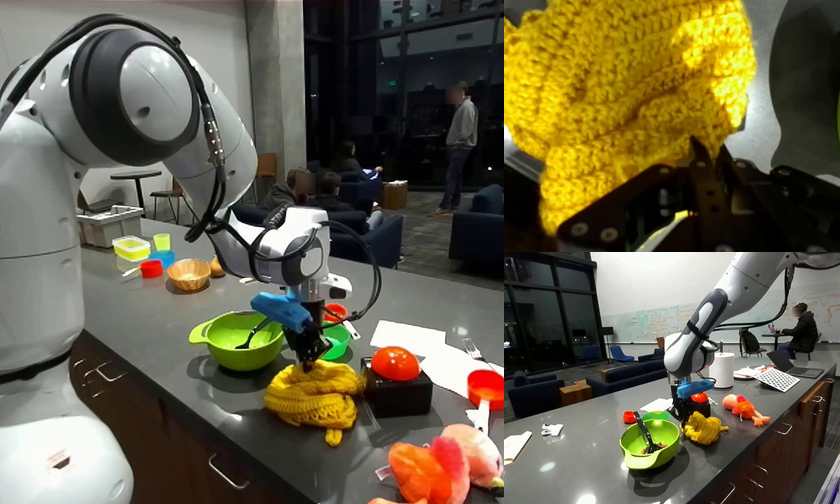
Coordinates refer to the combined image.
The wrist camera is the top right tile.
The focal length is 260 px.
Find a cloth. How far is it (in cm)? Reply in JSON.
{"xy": [618, 81], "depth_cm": 15.2}
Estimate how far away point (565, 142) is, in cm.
15.9
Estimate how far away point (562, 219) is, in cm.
16.1
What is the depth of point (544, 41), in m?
0.147
